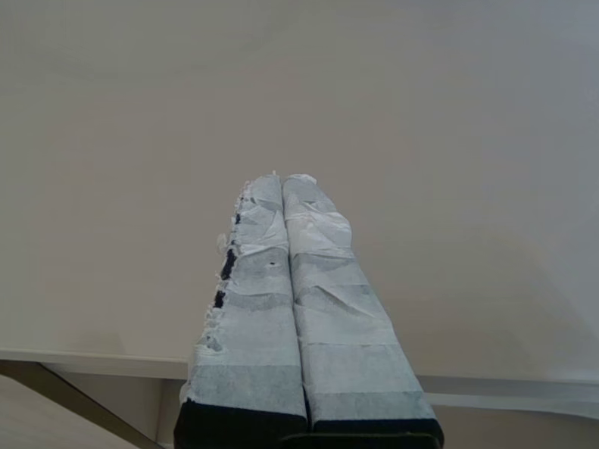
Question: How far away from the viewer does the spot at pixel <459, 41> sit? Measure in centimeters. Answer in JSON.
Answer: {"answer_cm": 32.9}

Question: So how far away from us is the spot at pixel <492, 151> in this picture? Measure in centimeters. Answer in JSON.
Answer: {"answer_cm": 27.9}

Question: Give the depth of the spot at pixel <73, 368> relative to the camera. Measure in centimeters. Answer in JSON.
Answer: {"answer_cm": 20.3}

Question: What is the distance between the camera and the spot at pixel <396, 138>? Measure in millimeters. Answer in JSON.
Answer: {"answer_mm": 280}

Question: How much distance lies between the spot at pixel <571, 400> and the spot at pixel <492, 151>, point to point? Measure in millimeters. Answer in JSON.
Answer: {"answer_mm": 130}

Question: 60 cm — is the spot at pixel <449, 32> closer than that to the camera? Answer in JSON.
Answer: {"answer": true}

